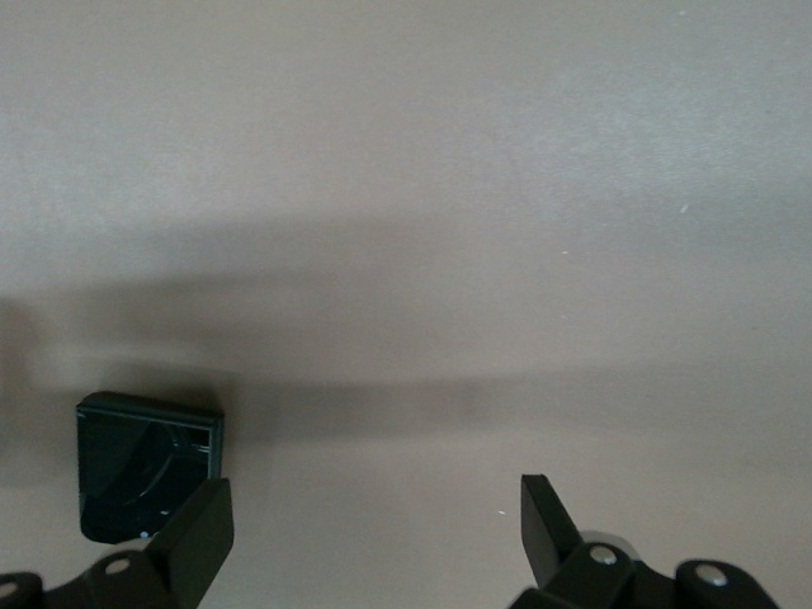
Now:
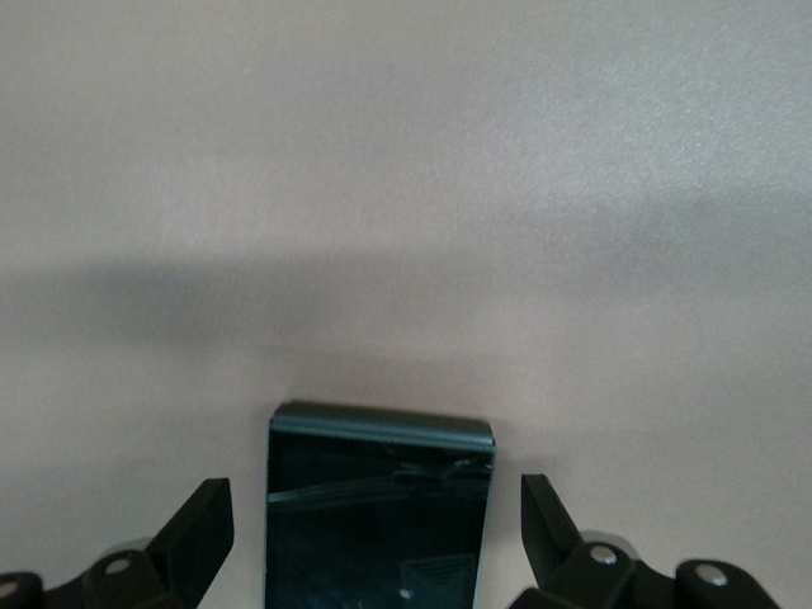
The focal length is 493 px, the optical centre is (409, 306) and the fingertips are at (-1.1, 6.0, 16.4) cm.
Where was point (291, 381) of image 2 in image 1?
[102, 375]
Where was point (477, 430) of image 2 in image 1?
[206, 416]
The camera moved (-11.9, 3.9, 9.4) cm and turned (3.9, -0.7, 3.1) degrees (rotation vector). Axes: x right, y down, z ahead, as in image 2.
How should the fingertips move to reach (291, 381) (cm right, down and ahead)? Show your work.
In image 1: (102, 375)
Lens distortion: small
With the camera's turn undone = (102, 375) rotated by (-3.9, 0.7, -3.1) degrees = (111, 425)
Disparity in x = 111 − 291 = -180 px
Pixels from centre = 111 − 409 = -298 px
Depth = (focal length × move right − pixels from centre × move ahead) ÷ disparity = (493 × (-11.9) − (-298) × 9.4) ÷ (-180) = (-5866.7 − (-2801.2)) ÷ (-180) = -3065.5 ÷ (-180) = 17.0 cm
Right of the camera = (x − centre x) × depth ÷ focal length = (291 − 409) × 17.0 ÷ 493 = -4.1 cm
Down from the camera = (y − centre y) × depth ÷ focal length = (381 − 306) × 17.0 ÷ 493 = 2.6 cm
From the fingertips = (right, down, depth) − fingertips = (-4.1, 2.6, 17.0) − (-1.1, 6.0, 16.4) = (-3.0, -3.4, 0.6) cm
Between the fingers? no
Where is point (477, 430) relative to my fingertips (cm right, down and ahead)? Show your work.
In image 1: (206, 416)
Lens distortion: small
With the camera's turn undone = (206, 416) rotated by (-3.9, 0.7, -3.1) degrees = (217, 462)
Disparity in x = 217 − 477 = -260 px
Pixels from centre = 217 − 409 = -192 px
Depth = (focal length × move right − pixels from centre × move ahead) ÷ disparity = (493 × (-11.9) − (-192) × 9.4) ÷ (-260) = (-5866.7 − (-1804.8)) ÷ (-260) = -4061.9 ÷ (-260) = 15.6 cm
Right of the camera = (x − centre x) × depth ÷ focal length = (477 − 409) × 15.6 ÷ 493 = 2.2 cm
Down from the camera = (y − centre y) × depth ÷ focal length = (430 − 306) × 15.6 ÷ 493 = 3.9 cm
From the fingertips = (right, down, depth) − fingertips = (2.2, 3.9, 15.6) − (-1.1, 6.0, 16.4) = (3.3, -2.1, -0.8) cm
Between the fingers? no
